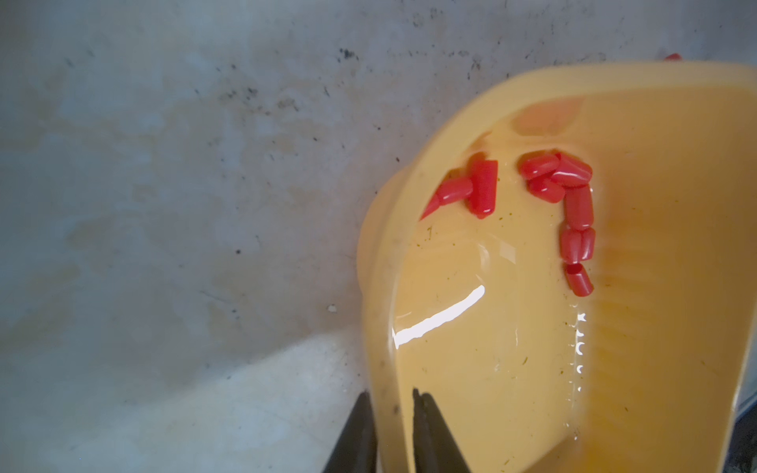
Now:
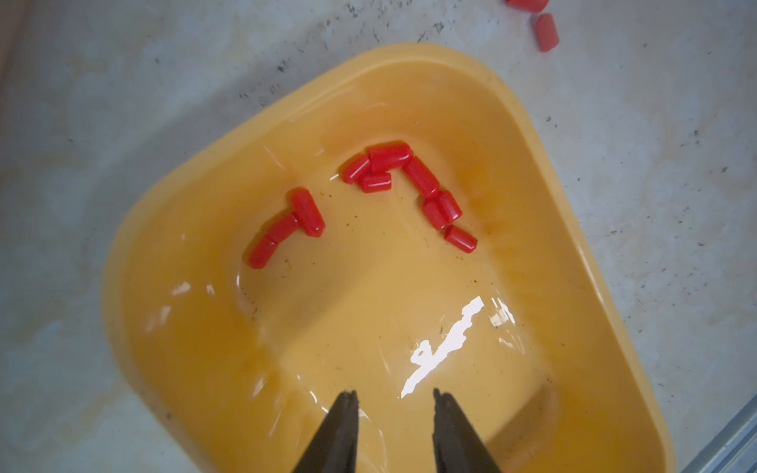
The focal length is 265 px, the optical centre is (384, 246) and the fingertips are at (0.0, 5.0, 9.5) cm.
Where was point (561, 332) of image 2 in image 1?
[633, 397]
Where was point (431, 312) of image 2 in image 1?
[522, 341]
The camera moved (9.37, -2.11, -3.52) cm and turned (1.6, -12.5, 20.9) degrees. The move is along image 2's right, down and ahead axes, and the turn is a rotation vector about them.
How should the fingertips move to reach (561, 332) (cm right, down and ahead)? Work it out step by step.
Same point in image 1: (633, 397)
Lens distortion: small
With the camera's turn undone = (633, 397) rotated by (-1.6, 12.5, -20.9) degrees = (837, 312)
Shift in x = 837 − 561 = 276 px
Pixels from centre = 837 − 384 = 453 px
Depth = (focal length × move right − pixels from centre × move ahead) ÷ shift = (265 × 9.37 − 453 × (-3.52)) ÷ 276 = (2483.05 − (-1594.56)) ÷ 276 = 4077.61 ÷ 276 = 14.8 cm
Right of the camera ≈ 9.9 cm
Down from the camera ≈ 4.5 cm
From the fingertips = (right, down, depth) − fingertips = (9.9, 4.5, 14.8) − (0.0, 5.0, 9.5) = (9.9, -0.5, 5.3) cm
Would the fingertips close on that exact spot? no
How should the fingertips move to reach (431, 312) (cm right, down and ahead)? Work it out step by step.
Same point in image 1: (522, 341)
Lens distortion: small
With the camera's turn undone = (522, 341) rotated by (-1.6, 12.5, -20.9) degrees = (640, 289)
Shift in x = 640 − 431 = 209 px
Pixels from centre = 640 − 384 = 256 px
Depth = (focal length × move right − pixels from centre × move ahead) ÷ shift = (265 × 9.37 − 256 × (-3.52)) ÷ 209 = (2483.05 − (-901.12)) ÷ 209 = 3384.17 ÷ 209 = 16.2 cm
Right of the camera ≈ 2.9 cm
Down from the camera ≈ 3.8 cm
From the fingertips = (right, down, depth) − fingertips = (2.9, 3.8, 16.2) − (0.0, 5.0, 9.5) = (2.9, -1.2, 6.7) cm
Would the fingertips close on that exact spot? no
